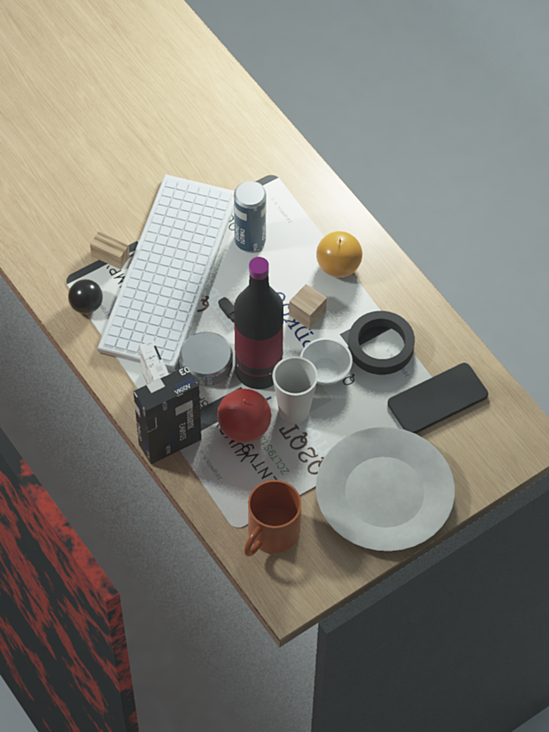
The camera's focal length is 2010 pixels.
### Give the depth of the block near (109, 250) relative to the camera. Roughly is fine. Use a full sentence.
Relative to the camera, the block near (109, 250) sits at a depth of 328 cm.

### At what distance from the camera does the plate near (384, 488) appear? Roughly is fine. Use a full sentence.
Seen from the camera, the plate near (384, 488) lies at a depth of 310 cm.

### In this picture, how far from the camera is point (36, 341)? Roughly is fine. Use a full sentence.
Seen from the camera, point (36, 341) lies at a depth of 419 cm.

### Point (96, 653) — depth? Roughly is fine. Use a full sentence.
The depth at point (96, 653) is 271 cm.

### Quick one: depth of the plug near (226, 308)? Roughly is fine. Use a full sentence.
The plug near (226, 308) sits 325 cm from the camera.

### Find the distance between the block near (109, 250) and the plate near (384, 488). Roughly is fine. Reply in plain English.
Straight-line distance, the block near (109, 250) to the plate near (384, 488): 61 cm.

